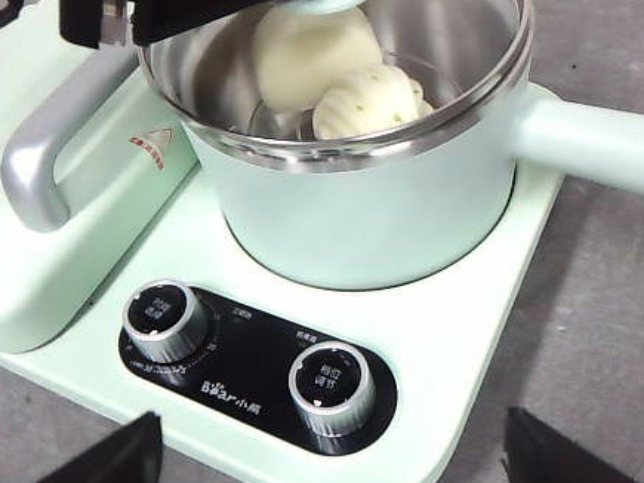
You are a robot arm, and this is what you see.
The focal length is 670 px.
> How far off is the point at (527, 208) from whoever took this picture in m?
0.323 m
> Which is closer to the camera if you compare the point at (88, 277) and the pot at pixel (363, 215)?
The pot at pixel (363, 215)
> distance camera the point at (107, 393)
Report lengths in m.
0.296 m
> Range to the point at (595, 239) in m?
0.372 m
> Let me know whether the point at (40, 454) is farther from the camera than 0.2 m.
Yes
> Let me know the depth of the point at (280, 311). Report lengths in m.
0.309 m
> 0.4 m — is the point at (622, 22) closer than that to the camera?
No
